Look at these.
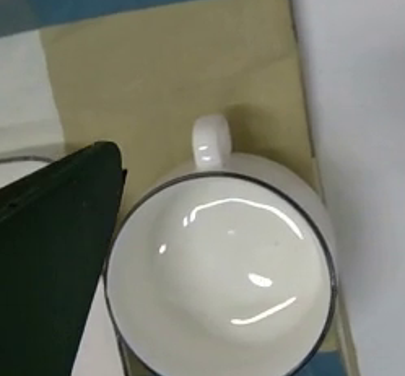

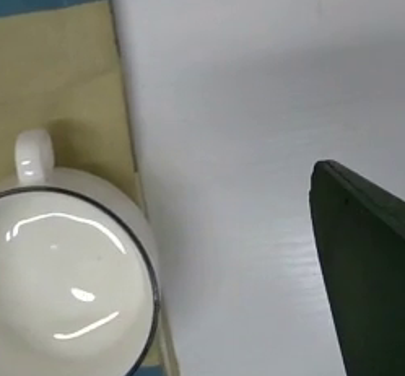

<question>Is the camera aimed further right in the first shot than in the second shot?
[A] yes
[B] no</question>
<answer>[B] no</answer>
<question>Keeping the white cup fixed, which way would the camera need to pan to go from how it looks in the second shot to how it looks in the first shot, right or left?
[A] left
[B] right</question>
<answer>[A] left</answer>
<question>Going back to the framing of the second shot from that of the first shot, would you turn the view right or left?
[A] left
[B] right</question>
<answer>[B] right</answer>
